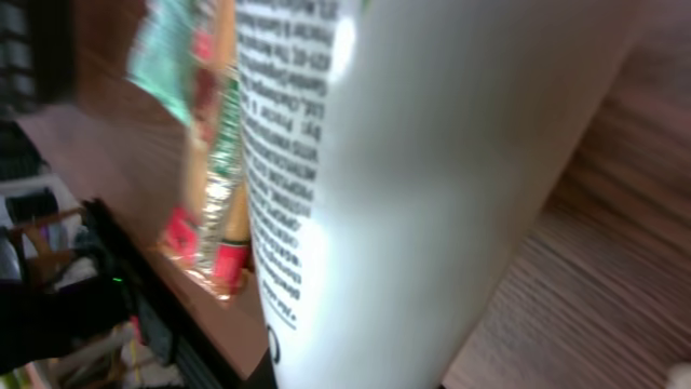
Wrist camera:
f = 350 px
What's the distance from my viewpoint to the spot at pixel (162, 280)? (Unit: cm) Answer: 40.4
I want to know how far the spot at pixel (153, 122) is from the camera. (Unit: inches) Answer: 13.4
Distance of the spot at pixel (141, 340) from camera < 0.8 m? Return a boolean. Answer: True
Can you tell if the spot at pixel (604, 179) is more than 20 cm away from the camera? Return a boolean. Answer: False
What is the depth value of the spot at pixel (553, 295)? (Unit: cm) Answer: 15.5
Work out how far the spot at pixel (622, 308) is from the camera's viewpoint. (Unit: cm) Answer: 14.0
